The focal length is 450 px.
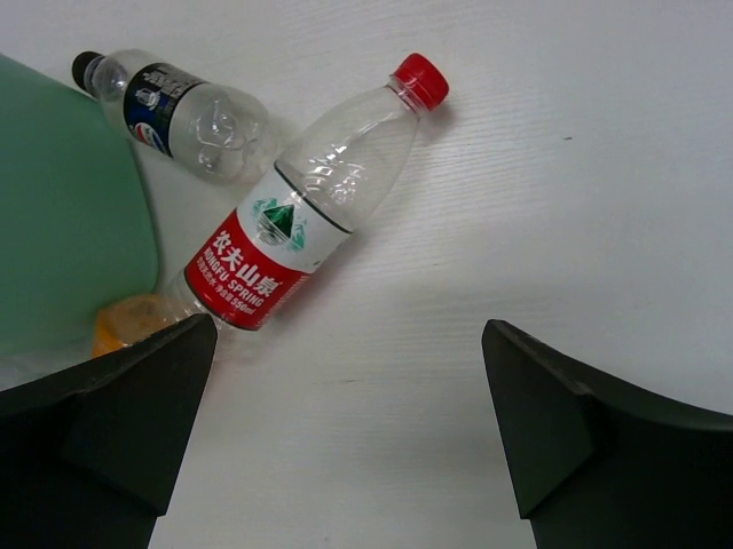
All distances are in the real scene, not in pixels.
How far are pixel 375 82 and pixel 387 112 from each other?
0.054 meters

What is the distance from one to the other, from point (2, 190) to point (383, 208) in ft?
0.692

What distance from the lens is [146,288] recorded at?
32.3cm

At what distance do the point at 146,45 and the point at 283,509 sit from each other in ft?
1.207

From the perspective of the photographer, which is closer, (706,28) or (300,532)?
(706,28)

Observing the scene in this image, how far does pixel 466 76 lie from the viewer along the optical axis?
0.283 metres

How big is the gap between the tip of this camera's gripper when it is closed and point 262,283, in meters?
0.130

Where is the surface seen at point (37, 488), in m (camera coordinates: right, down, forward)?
(-0.054, 0.034, 0.073)

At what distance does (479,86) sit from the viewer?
28.2 centimetres

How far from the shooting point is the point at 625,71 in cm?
26.1

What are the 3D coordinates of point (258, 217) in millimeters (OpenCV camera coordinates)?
(-62, -36, 257)

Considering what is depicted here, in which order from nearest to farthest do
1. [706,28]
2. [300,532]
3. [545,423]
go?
[545,423] → [706,28] → [300,532]

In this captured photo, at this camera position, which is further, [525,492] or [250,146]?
[250,146]

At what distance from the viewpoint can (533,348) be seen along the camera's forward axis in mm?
114

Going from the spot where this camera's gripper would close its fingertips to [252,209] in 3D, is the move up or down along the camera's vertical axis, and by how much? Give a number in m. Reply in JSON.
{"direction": "up", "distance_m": 0.058}

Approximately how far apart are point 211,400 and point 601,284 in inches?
11.23

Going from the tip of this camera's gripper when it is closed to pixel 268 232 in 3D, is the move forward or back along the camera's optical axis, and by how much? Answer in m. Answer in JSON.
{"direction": "forward", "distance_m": 0.107}

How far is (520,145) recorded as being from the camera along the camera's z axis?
0.277 m

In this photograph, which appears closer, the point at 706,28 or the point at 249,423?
the point at 706,28

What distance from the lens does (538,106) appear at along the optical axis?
27.4 centimetres

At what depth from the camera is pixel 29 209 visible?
24.0 cm

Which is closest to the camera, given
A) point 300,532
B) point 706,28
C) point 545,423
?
point 545,423

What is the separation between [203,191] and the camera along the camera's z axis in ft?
1.095

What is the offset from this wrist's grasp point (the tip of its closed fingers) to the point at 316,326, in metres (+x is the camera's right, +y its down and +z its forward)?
(-0.029, 0.015, 0.167)

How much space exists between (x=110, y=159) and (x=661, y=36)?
0.357 metres

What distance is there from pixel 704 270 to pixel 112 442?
0.299 m

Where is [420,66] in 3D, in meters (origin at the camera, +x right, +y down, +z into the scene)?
(0.030, -0.121, 0.251)
